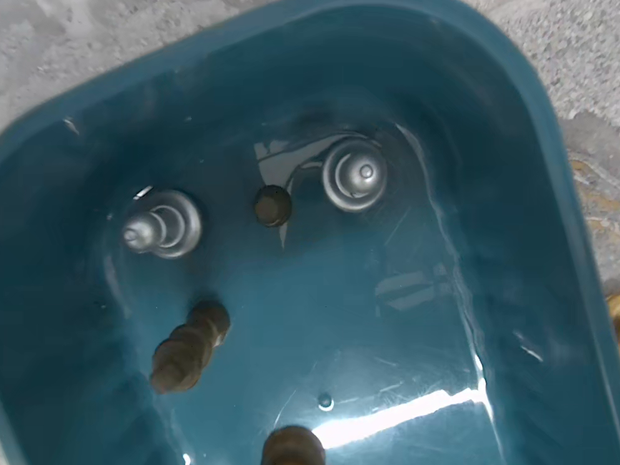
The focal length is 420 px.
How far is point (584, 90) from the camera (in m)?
0.156
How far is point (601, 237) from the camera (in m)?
0.164
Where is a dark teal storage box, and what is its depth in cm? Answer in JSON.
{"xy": [426, 309], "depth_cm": 16.7}
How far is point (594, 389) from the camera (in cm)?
10.8
